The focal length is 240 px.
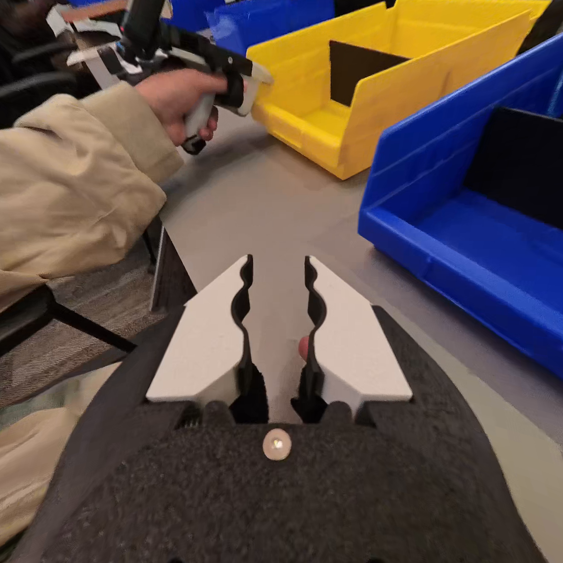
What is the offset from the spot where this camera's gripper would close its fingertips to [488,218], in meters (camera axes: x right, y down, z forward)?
(0.204, -0.047, 0.080)

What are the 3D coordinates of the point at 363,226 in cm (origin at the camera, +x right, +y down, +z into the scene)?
(6.9, -4.6, 19.8)

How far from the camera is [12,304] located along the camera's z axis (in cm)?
22.4

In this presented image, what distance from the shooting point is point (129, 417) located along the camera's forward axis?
0.191ft

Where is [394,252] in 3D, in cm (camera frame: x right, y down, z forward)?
(8.9, -2.2, 18.5)

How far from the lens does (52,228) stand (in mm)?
229

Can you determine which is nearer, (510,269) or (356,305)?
(356,305)

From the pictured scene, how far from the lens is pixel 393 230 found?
0.569 feet

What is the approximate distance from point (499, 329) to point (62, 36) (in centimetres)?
245.4

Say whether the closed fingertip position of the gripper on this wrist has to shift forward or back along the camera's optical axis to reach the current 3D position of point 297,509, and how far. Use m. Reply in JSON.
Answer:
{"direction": "back", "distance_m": 0.111}

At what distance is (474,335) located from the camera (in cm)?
17.3

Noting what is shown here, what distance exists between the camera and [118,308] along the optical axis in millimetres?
1085

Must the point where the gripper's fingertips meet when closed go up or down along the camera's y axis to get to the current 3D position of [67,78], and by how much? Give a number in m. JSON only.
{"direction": "up", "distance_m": 0.527}

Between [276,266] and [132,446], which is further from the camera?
[276,266]

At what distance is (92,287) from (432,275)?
1.454 metres

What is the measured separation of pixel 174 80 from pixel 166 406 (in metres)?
0.349

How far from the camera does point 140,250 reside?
129.5cm

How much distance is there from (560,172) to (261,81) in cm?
33.8

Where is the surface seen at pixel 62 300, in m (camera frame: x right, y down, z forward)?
(-1.065, 0.095, 1.149)

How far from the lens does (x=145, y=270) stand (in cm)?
119.5

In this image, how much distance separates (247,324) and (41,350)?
1325 millimetres

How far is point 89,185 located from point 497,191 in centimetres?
40.4

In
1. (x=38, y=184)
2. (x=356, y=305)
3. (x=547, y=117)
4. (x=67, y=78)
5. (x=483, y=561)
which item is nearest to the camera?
(x=483, y=561)

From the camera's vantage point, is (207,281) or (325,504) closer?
(325,504)

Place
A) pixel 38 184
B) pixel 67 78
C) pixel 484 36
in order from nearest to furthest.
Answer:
1. pixel 38 184
2. pixel 484 36
3. pixel 67 78

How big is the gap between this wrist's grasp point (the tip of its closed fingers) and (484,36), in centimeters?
32.4

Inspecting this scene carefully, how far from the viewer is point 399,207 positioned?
0.215 m
